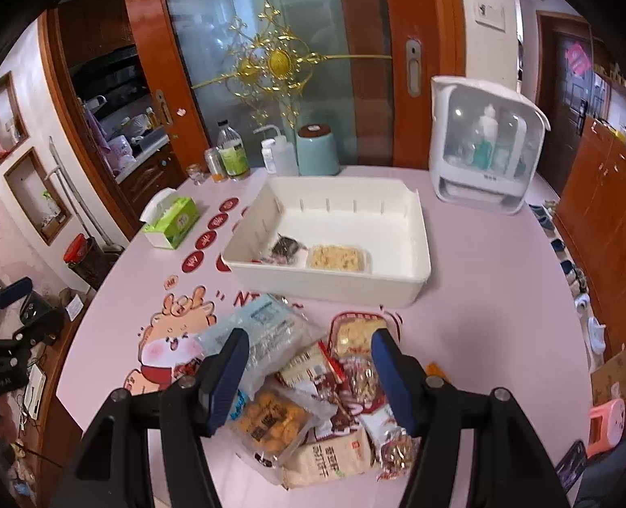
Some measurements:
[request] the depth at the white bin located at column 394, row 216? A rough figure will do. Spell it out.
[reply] fifty-one centimetres
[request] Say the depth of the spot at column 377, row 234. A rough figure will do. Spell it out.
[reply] forty-eight centimetres
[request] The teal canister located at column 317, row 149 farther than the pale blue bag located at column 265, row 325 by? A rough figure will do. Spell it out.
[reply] twenty-five centimetres
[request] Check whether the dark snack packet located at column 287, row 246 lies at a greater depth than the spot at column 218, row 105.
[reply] nope
